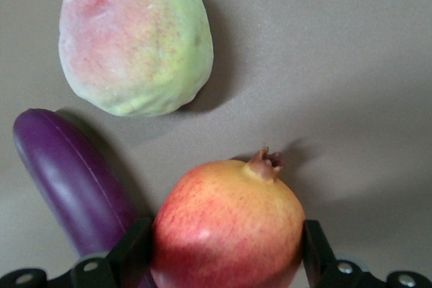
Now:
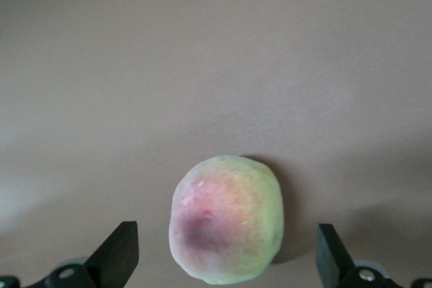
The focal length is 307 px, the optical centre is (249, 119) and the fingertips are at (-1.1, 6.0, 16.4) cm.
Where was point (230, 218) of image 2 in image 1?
[131, 3]
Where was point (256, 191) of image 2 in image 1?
out of view
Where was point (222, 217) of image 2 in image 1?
[120, 2]
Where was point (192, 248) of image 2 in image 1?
[85, 50]
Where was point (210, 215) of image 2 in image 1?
[104, 4]
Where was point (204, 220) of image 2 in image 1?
[96, 11]
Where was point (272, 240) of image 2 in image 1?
[195, 40]
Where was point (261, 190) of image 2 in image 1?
out of view
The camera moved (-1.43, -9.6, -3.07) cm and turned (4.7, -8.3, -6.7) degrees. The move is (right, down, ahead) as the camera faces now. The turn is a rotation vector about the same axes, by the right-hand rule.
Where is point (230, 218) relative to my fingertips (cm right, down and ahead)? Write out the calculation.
In image 1: (131, 3)
Lens distortion: small
Corrected for the turn = (131, 3) rotated by (-4.7, 8.3, 6.7) degrees = (194, 25)
Shift in y = 25 - 218 = -193 px
Pixels from centre = 25 - 119 = -94 px
Depth = (focal length × move down - pixels from centre × move ahead) / shift = (307 × (-9.6) - (-94) × (-3.07)) / (-193) = (-2947.2 - 288.58) / (-193) = -3235.78 / (-193) = 16.8 cm
Right of the camera = (x - centre x) × depth / focal length = (230 - 249) × 16.8 / 307 = -1.0 cm
Down from the camera = (y - centre y) × depth / focal length = (218 - 119) × 16.8 / 307 = 5.4 cm
Offset = (right, down, depth) - fingertips = (-1.0, 5.4, 16.8) - (-1.1, 6.0, 16.4) = (0.1, -0.6, 0.4) cm
Between the fingers? yes
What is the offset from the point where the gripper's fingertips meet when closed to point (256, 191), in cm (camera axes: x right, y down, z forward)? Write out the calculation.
In image 1: out of view, so can't triangulate
Depth ≈ 17.4 cm
Right of the camera = (x - centre x) × depth / focal length = (256 - 249) × 17.4 / 307 = 0.4 cm
Down from the camera = (y - centre y) × depth / focal length = (191 - 119) × 17.4 / 307 = 4.1 cm
Offset = (right, down, depth) - fingertips = (0.4, 4.1, 17.4) - (-1.1, 6.0, 16.4) = (1.5, -1.9, 1.0) cm
Between the fingers? maybe
